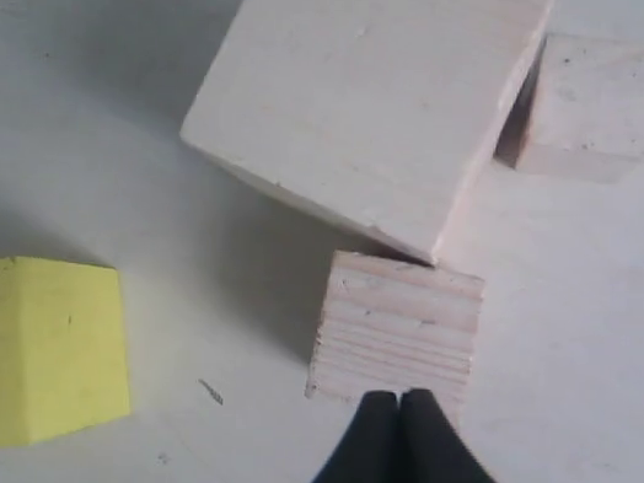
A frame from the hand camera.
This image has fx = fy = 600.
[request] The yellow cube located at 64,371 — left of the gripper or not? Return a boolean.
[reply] True
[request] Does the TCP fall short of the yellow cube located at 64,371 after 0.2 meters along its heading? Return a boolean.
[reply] False
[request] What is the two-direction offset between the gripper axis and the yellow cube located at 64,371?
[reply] The sideways and vertical offset from the gripper's axis to the yellow cube located at 64,371 is 0.114 meters to the left and 0.034 meters down.
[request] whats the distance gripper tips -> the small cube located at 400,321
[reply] The distance separating the small cube located at 400,321 from the fingertips is 0.074 meters.
